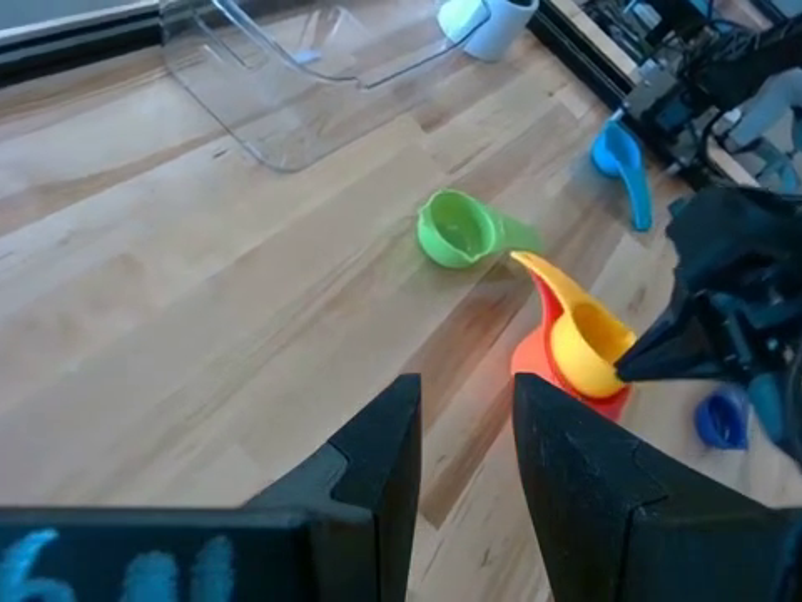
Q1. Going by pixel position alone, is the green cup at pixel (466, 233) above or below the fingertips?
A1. Above.

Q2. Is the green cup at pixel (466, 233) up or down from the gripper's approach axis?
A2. Down.

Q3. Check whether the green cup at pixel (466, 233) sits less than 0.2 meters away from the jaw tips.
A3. No.

